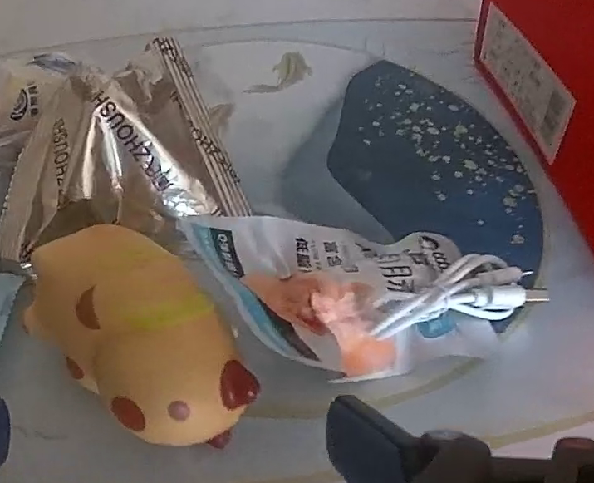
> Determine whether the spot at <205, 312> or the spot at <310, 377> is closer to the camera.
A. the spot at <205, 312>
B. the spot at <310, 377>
A.
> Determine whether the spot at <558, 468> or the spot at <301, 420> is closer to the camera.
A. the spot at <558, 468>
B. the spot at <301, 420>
A.
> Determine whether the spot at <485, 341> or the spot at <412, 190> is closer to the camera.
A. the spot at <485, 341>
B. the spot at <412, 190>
A.
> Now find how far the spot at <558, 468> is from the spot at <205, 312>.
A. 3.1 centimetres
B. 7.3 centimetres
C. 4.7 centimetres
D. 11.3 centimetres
D.
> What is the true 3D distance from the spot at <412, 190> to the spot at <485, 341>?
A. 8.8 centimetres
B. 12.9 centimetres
A.
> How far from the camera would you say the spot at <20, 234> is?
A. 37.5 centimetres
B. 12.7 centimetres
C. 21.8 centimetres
C.
